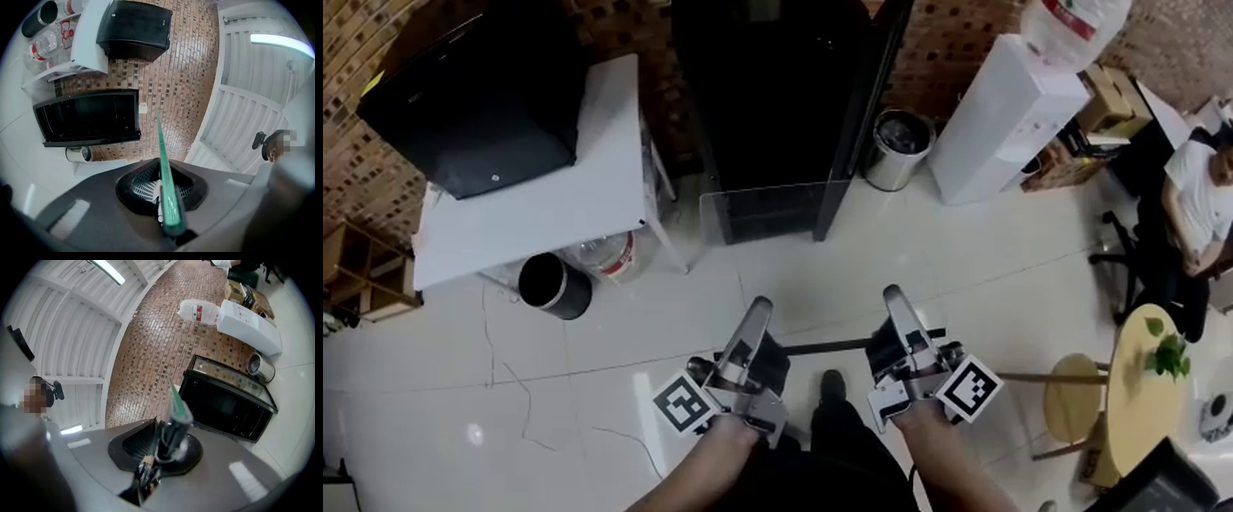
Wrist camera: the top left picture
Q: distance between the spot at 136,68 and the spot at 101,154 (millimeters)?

1383

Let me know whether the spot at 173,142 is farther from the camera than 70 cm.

Yes

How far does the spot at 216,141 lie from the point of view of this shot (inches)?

62.9

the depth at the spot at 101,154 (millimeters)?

1024

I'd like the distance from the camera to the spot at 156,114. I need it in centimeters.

103.3

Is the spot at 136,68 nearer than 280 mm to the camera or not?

No

